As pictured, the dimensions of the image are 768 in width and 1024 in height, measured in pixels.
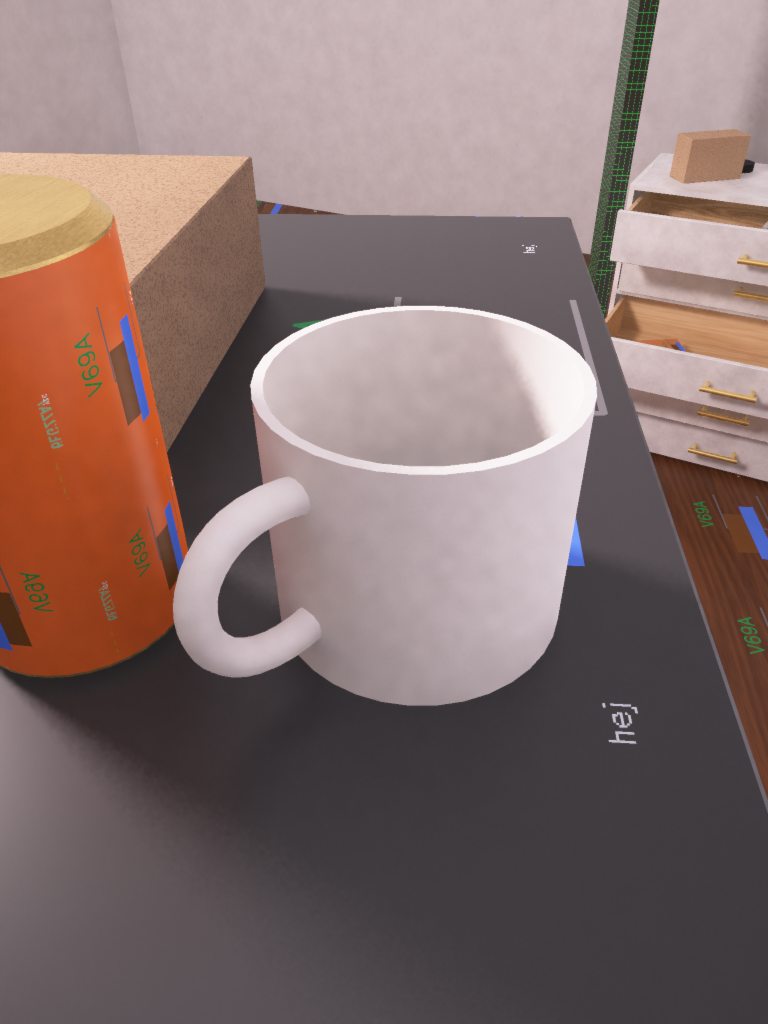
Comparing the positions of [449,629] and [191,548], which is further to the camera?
[449,629]

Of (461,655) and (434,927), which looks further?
(461,655)

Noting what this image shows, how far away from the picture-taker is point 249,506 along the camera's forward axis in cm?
17.5

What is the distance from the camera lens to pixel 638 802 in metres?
0.192

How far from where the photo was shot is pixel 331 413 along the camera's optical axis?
0.245 m

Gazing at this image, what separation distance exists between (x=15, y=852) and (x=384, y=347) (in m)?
0.167

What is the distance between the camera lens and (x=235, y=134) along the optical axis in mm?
3306

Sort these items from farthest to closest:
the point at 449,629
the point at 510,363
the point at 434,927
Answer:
1. the point at 510,363
2. the point at 449,629
3. the point at 434,927

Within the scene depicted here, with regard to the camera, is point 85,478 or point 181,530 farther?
point 181,530

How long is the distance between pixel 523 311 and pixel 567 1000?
0.334 m

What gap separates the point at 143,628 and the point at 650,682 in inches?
5.69

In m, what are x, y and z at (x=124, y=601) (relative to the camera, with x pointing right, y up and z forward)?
(-0.071, -0.024, 0.214)

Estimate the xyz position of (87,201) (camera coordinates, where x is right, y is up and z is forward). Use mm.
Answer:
(-67, 70, 177)

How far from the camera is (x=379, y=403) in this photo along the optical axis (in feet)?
0.827

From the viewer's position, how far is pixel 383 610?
19.5cm

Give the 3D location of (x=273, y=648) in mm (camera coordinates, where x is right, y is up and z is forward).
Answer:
(-28, -35, 202)

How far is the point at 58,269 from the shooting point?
0.532 feet

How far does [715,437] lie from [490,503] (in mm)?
1720

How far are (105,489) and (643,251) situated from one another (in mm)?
1549

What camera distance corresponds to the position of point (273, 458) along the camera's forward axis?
189mm

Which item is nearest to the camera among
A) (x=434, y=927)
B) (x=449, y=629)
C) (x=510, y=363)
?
(x=434, y=927)

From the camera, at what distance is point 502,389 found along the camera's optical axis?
24.0 cm

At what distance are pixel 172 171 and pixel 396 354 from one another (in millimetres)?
214
